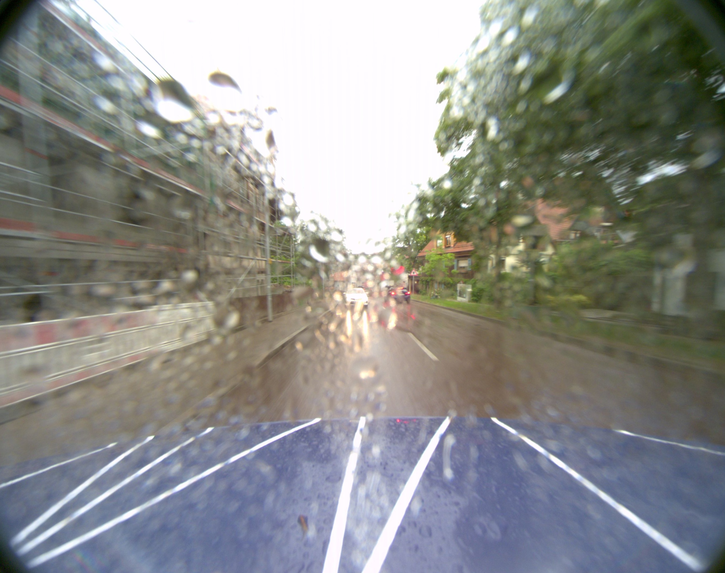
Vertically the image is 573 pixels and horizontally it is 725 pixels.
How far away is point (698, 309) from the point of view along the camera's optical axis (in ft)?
17.2

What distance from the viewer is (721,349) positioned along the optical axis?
4.87 m

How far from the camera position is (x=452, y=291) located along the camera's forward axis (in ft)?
88.7

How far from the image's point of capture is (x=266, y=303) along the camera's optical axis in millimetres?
10527

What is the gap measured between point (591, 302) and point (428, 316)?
35.8ft

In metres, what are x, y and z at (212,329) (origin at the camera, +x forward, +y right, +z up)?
(6.97, -4.16, -1.10)

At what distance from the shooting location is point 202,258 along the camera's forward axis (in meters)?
10.2

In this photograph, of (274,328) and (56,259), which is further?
(274,328)

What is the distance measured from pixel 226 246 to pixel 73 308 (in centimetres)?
663

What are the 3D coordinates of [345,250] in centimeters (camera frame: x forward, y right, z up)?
(3703, -273, 564)

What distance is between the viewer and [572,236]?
94.6 ft

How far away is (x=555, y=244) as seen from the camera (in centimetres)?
2537

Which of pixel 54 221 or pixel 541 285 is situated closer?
pixel 54 221

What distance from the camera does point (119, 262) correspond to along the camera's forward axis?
26.3 ft

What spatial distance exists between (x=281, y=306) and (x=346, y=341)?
5838 mm

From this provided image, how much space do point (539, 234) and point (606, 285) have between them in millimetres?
9743

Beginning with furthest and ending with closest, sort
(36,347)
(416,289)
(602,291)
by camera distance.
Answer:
1. (416,289)
2. (602,291)
3. (36,347)

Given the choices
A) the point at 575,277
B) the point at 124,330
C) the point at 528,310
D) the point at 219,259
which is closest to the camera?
the point at 124,330

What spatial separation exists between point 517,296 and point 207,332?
1805cm

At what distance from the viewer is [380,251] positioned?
4331 cm

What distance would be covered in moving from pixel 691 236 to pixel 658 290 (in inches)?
423

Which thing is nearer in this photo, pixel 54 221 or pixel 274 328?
pixel 54 221

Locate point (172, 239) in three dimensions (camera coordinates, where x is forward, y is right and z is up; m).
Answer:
(10.25, -7.71, 2.01)
